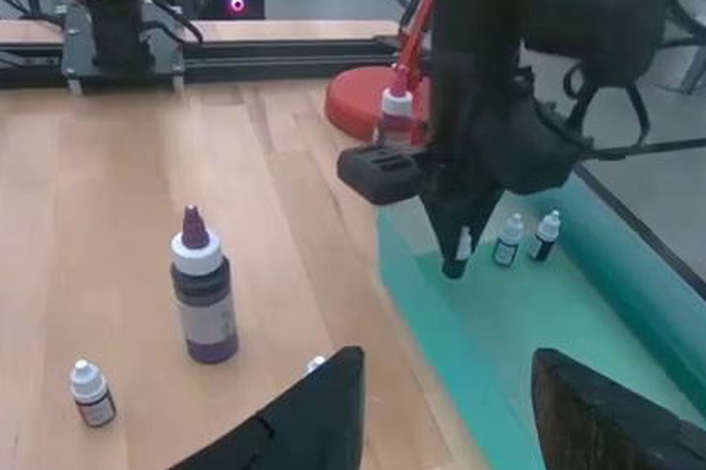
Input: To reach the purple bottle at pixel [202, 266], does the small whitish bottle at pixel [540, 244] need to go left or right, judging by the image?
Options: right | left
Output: left
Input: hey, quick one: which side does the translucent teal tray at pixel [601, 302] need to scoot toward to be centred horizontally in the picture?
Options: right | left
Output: left
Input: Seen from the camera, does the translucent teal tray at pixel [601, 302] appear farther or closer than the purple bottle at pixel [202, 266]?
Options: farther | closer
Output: farther
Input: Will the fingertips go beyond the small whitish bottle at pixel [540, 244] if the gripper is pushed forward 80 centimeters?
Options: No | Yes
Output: Yes
